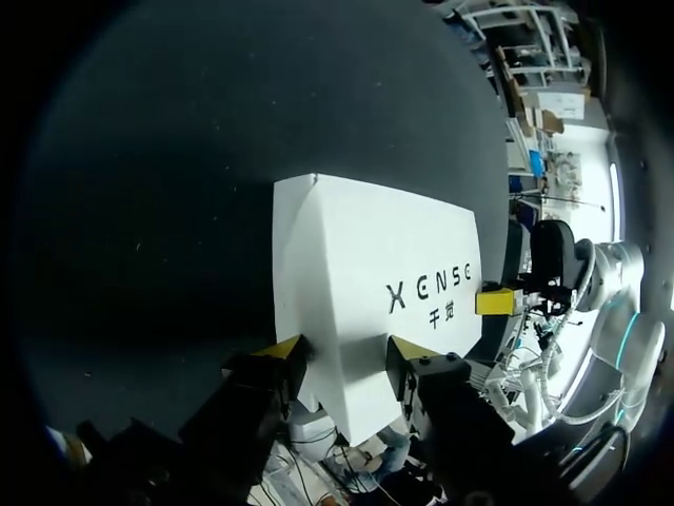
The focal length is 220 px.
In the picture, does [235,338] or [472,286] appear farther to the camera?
[472,286]

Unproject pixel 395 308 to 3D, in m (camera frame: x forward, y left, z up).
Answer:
(0.123, -0.028, -0.027)

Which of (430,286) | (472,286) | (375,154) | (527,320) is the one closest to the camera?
(430,286)

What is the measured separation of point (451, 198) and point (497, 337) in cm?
102.7

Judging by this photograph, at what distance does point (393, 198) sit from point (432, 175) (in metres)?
0.14

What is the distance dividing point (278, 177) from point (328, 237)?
60mm

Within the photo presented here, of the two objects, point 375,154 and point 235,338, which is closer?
point 235,338

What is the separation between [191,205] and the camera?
97 millimetres

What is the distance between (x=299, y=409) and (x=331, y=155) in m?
0.22

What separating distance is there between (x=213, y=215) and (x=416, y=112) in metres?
0.23

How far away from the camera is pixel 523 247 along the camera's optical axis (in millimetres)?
870

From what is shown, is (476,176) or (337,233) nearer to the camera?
(337,233)

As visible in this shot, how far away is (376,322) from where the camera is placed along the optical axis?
4.39 inches

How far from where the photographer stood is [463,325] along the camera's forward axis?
185mm

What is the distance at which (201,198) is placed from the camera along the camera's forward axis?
3.94 inches

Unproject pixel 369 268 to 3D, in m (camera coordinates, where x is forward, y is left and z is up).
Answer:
(0.113, -0.011, -0.004)

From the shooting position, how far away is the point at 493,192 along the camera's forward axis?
394mm

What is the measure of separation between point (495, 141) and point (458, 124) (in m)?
0.25

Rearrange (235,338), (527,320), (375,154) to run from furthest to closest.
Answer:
(527,320) → (375,154) → (235,338)

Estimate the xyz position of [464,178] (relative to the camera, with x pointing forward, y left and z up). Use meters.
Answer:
(0.287, -0.180, 0.125)

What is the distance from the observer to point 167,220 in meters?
0.09

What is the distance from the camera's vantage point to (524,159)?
3.841 feet

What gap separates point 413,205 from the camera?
0.457ft
